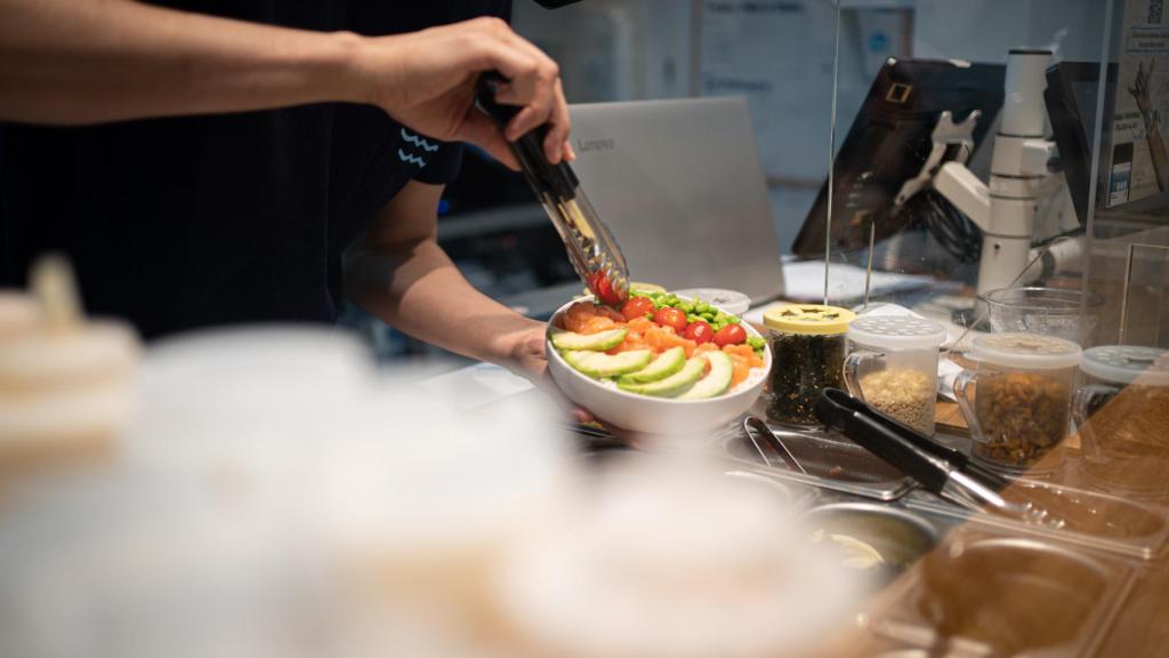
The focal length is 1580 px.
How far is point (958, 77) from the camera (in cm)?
180.2
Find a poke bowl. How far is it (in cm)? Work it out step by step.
Position in the image: (658, 362)
Edge pixels: (545, 345), (765, 376)
Apparent span = √((765 − 545)² + (376 − 345)²) = 222 px
Real span ≈ 17.1 cm
Depth = focal length × real span / apparent span = 1580 × 17.1 / 222 = 121.7 cm
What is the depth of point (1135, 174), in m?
1.497
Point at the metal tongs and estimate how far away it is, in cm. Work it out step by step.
Position in the image: (926, 459)
Edge pixels: (816, 401), (1062, 527)
Apparent span = √((1062 − 816)² + (527 − 401)²) = 276 px
Real span ≈ 21.1 cm
Depth = focal length × real span / apparent span = 1580 × 21.1 / 276 = 120.8 cm
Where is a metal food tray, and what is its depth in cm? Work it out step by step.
Position in the image: (822, 463)
Edge pixels: (717, 439), (913, 483)
Apparent span = √((913 − 717)² + (483 − 439)²) = 201 px
Real span ≈ 16.7 cm
Depth = focal length × real span / apparent span = 1580 × 16.7 / 201 = 131.3 cm
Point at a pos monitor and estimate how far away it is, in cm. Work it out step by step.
Position in the image: (894, 147)
Edge pixels: (804, 255), (967, 63)
Apparent span = √((967 − 804)² + (255 − 63)²) = 252 px
Real span ≈ 28.7 cm
Depth = focal length × real span / apparent span = 1580 × 28.7 / 252 = 179.9 cm
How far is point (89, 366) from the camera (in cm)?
71.3
